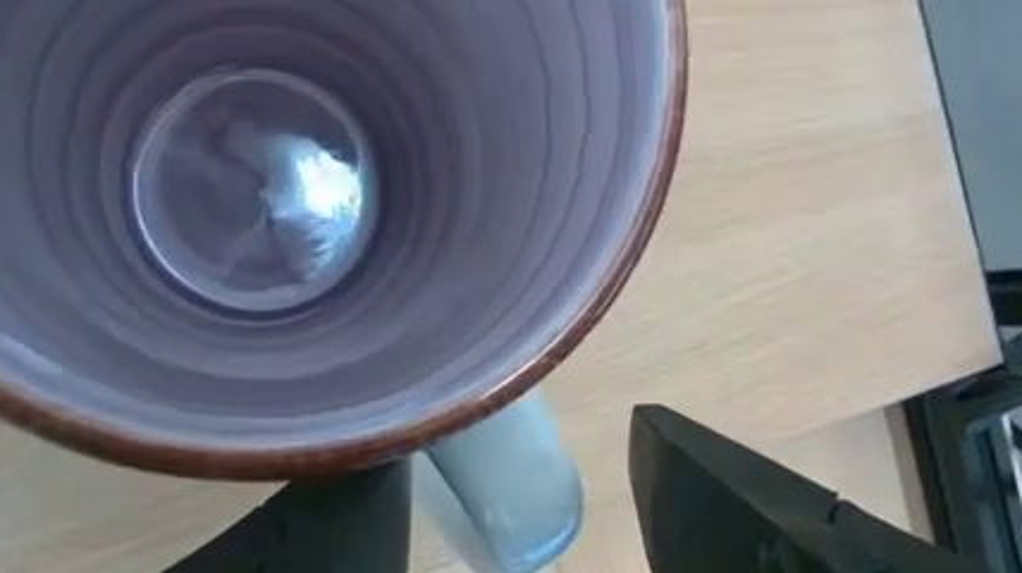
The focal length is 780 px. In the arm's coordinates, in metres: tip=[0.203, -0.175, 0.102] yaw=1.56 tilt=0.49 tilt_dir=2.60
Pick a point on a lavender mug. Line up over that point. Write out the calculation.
Lavender mug: pixel (196, 130)
Going straight down, the gripper lands at: (411, 400)
Error right in the image: about -0.047 m
Error up in the image: about 0.051 m
Image right, in the arm's axes = (cos(yaw), sin(yaw)) = (cos(1.56), sin(1.56)) = (0.011, 1.000)
Image up, in the arm's axes = (-sin(yaw), cos(yaw)) = (-1.000, 0.011)
Move = error right * image right + error up * image up = -0.047 * (0.011, 1.000) + 0.051 * (-1.000, 0.011) = (-0.052, -0.046) m
New position = tip + move = (0.203, -0.175) + (-0.052, -0.046) = (0.151, -0.221) m
Length of the move = sqrt((-0.052)^2 + (-0.046)^2) = 0.069 m
Lined up before moving (within 0.02 m)? 0.069 >= 0.02, so no
